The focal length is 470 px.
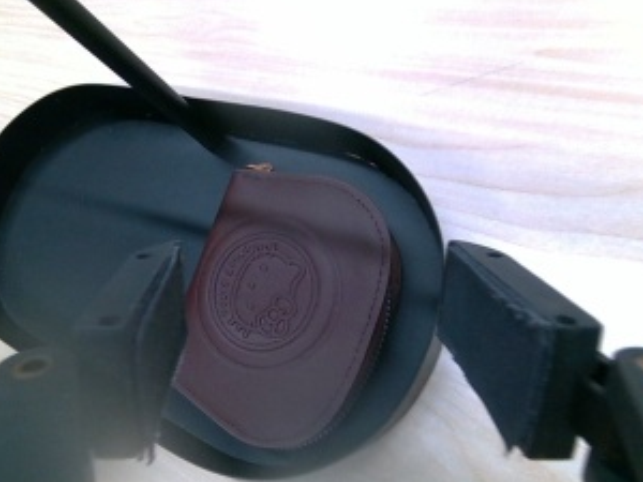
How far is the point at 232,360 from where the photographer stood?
0.182 m

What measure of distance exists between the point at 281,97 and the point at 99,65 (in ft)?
0.515

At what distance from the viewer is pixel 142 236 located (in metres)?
0.251

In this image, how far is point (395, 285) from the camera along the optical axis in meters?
0.187

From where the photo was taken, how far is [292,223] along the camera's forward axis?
0.620ft

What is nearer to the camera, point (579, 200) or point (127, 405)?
point (127, 405)

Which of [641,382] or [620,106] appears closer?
[641,382]

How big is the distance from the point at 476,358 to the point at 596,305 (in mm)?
110

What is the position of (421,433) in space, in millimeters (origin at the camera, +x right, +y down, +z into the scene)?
(37, 73, 181)

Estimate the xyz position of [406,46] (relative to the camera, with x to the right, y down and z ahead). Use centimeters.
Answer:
(4.2, -9.9, 24.2)

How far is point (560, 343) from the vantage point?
72 mm

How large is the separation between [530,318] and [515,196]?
0.447 feet

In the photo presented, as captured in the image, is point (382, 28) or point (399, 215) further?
point (382, 28)

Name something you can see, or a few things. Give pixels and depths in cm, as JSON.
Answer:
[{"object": "pouch", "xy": [290, 311], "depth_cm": 18.0}, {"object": "tray", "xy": [20, 204], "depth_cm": 29.4}]

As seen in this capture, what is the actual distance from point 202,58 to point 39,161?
13.3 centimetres

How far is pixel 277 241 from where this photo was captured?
189 mm

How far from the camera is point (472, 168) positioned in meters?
0.210

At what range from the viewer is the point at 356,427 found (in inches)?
7.14
